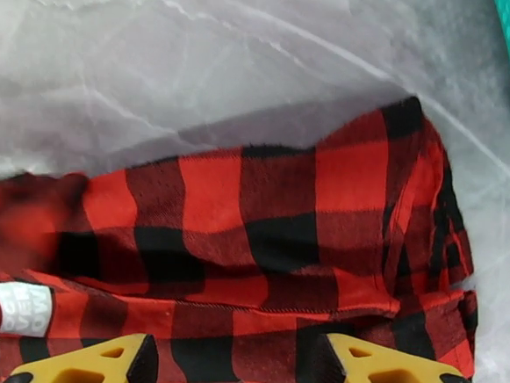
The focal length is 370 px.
how far in front of the tool tip is the cloth at pixel [234, 255], along the approach -> Estimated 97 mm.
how far in front of the tool tip is the white label at pixel [25, 303], along the approach -> Estimated 117 mm.
Tell me the sideways offset of the white label at pixel [25, 303] relative to the end effector. -> Just about 175 mm to the left.
